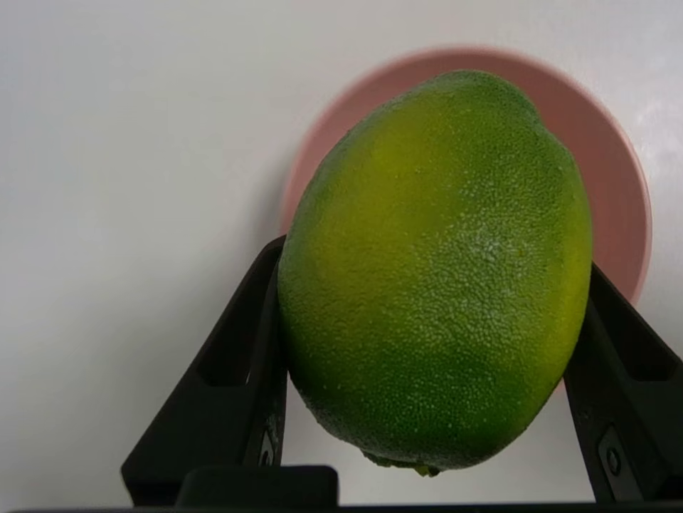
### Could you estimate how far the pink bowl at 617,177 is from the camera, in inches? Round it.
7 inches.

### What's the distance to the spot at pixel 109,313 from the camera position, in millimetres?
290 millimetres.

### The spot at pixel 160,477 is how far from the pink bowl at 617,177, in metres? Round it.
0.19 metres.

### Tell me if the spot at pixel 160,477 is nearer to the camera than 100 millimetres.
Yep.

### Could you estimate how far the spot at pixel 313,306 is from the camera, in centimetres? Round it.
9 centimetres.

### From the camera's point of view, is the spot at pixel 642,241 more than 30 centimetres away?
Nope.

